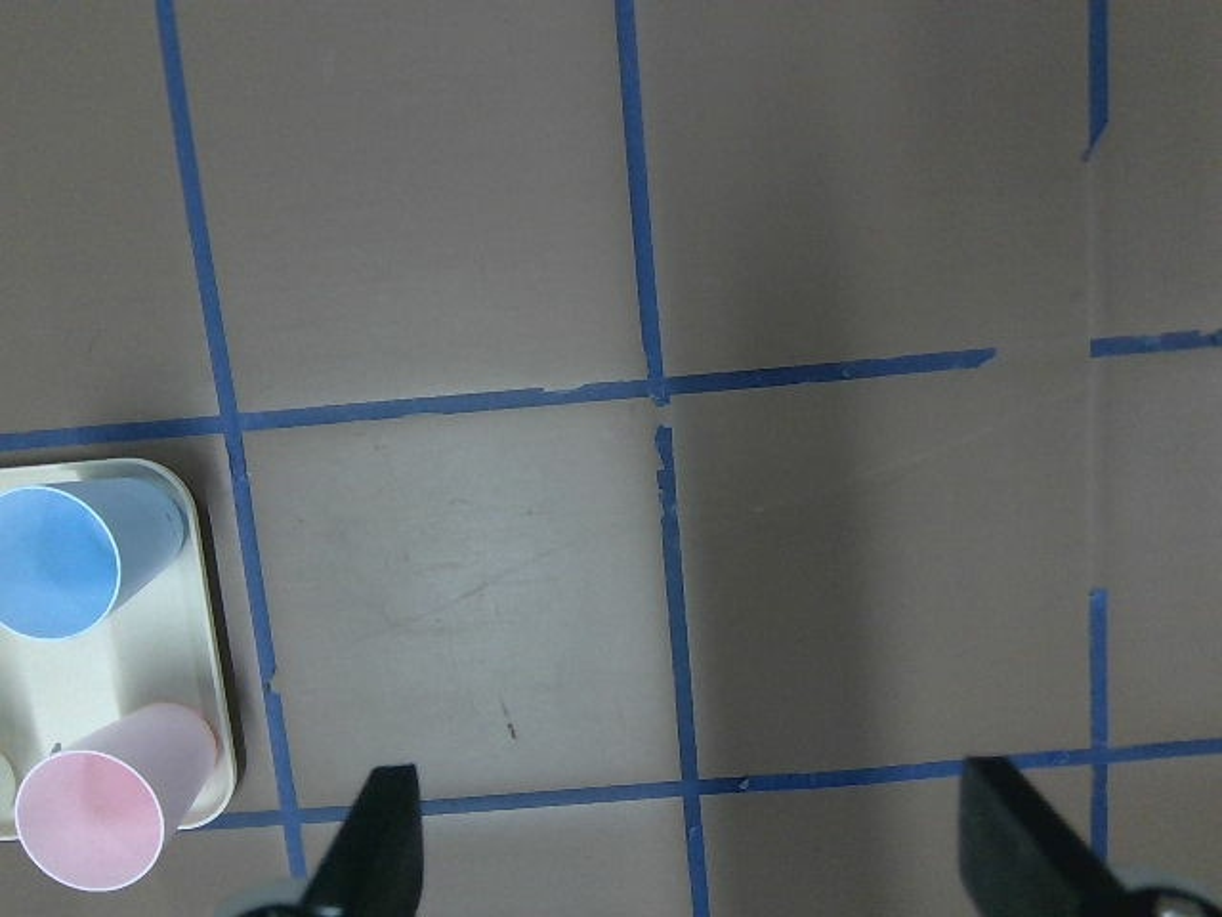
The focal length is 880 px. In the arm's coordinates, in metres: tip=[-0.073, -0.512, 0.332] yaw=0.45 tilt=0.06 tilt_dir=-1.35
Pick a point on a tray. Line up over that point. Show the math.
Tray: pixel (155, 650)
Spot straight below the gripper: (646, 467)
Offset right in the picture ≈ -0.283 m
Offset up in the picture ≈ -0.104 m
Picture right, in the arm's axes = (cos(yaw), sin(yaw)) = (cos(0.45), sin(0.45)) = (0.900, 0.435)
Picture up, in the arm's axes = (-sin(yaw), cos(yaw)) = (-0.435, 0.900)
Move = offset right × picture right + offset up × picture up = -0.283 × (0.900, 0.435) + (-0.104) × (-0.435, 0.900) = (-0.209, -0.217) m
New position = tip + move = (-0.073, -0.512) + (-0.209, -0.217) = (-0.282, -0.729) m
Distance to move = √((-0.209)² + (-0.217)²) = 0.301 m
Lined up to begin with (within 0.02 m)? 0.301 ≥ 0.02, so no
